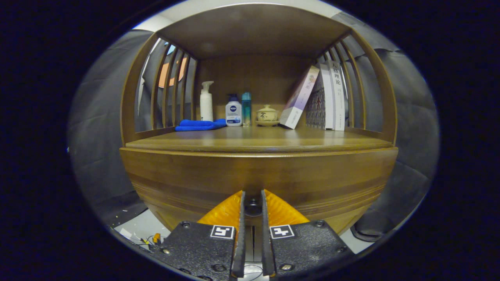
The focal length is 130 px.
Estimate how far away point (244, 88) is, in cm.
45.5
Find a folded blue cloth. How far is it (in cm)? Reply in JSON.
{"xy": [199, 125], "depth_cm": 35.8}
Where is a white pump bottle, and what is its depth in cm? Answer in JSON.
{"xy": [206, 102], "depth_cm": 40.0}
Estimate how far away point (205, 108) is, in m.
0.404
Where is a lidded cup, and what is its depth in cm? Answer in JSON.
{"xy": [267, 114], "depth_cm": 40.0}
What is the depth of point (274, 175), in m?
0.142
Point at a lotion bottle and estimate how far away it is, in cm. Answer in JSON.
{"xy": [233, 111], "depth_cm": 44.5}
